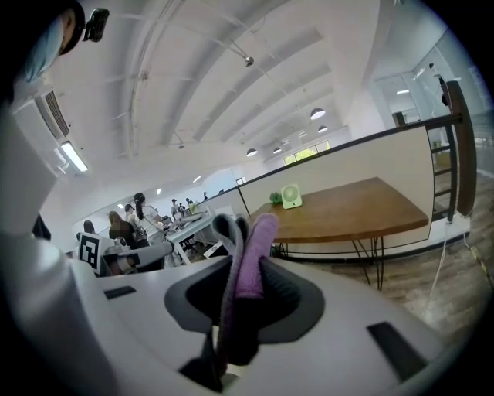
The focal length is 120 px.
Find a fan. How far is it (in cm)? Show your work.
Location: (291, 197)
Edges: (281, 198), (300, 194)
Size in pixels = √((300 − 281)² + (198 − 194)²) = 19 px
Real size ≈ 13.4 cm
Distance = focal length × real size ÷ size in pixels = 120 × 13.4 ÷ 19 = 84.6 cm
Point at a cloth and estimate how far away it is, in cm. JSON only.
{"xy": [248, 256], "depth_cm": 9.2}
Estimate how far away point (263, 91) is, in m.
3.136
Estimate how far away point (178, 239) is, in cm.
126.3
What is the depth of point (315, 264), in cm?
100.6
